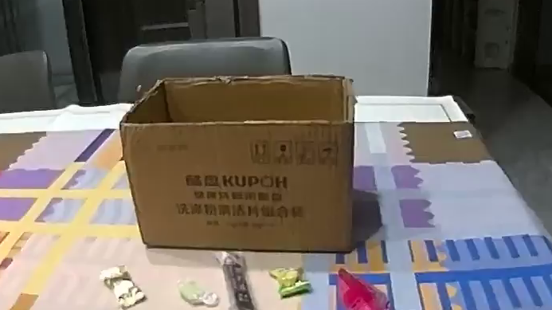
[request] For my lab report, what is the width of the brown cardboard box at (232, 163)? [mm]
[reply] The brown cardboard box at (232, 163): about 227 millimeters.
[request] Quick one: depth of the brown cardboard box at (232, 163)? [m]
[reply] About 0.47 meters from the camera.
